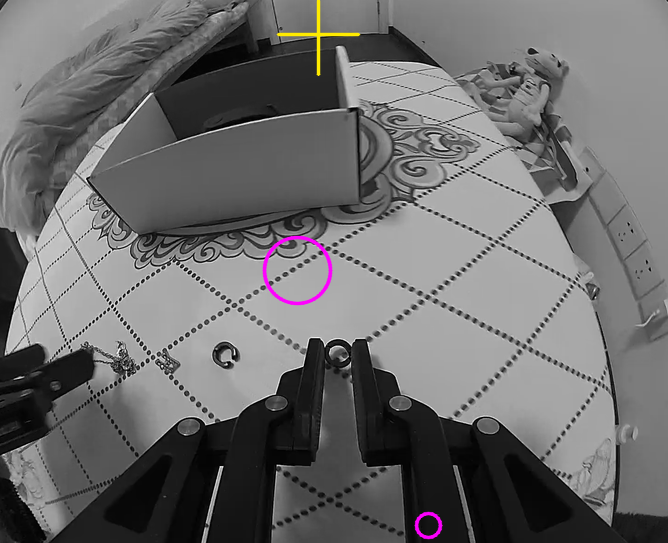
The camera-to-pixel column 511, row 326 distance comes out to 13.3 cm.
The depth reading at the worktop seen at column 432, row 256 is 15.9 cm.
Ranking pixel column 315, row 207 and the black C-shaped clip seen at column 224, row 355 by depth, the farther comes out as pixel column 315, row 207.
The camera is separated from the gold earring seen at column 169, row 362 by 14.0 cm.
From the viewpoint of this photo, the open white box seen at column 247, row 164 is 14.5 cm away.
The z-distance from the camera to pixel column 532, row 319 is 13.3 cm.
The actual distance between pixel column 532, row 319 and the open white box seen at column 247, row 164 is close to 18.3 cm.
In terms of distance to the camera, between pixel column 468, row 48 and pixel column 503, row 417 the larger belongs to pixel column 468, row 48.
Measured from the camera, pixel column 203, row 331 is 14.8 cm away.
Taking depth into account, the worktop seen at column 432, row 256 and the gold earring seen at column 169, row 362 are 16.5 cm apart.
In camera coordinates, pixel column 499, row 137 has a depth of 21.4 cm.
